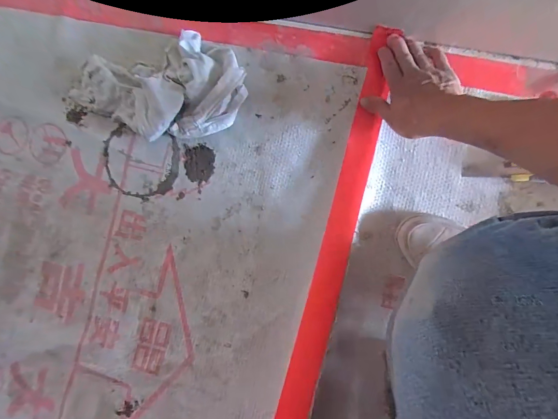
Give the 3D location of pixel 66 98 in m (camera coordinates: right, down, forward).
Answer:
(-0.355, -0.184, 0.530)

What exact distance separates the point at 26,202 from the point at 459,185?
68.2 cm

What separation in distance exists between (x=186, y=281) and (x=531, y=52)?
58.4 centimetres

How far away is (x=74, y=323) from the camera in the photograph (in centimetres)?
52.4

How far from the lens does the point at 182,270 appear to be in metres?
0.490

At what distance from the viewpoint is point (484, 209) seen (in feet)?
1.399

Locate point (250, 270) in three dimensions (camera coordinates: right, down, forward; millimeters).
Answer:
(-42, 91, 474)

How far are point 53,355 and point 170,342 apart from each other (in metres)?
0.200

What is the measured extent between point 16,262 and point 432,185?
2.204ft

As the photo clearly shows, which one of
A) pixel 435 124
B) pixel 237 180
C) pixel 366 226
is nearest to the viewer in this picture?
pixel 435 124

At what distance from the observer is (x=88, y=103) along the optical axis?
51.2 centimetres

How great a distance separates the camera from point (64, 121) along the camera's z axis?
1.710 feet

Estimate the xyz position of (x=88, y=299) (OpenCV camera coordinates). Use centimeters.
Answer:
(-31.2, 14.6, 51.8)

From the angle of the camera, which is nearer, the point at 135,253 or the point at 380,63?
the point at 380,63

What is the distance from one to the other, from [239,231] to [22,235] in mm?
364

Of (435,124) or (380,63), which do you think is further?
(380,63)

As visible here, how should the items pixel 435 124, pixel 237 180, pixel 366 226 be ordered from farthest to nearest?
pixel 237 180 → pixel 366 226 → pixel 435 124

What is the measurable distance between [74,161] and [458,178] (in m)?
0.593

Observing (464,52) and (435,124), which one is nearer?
(435,124)

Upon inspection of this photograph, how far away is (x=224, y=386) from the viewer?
0.484m

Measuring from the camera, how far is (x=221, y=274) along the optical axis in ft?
1.572

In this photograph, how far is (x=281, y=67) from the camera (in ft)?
1.551

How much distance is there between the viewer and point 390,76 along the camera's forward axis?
42.5 cm
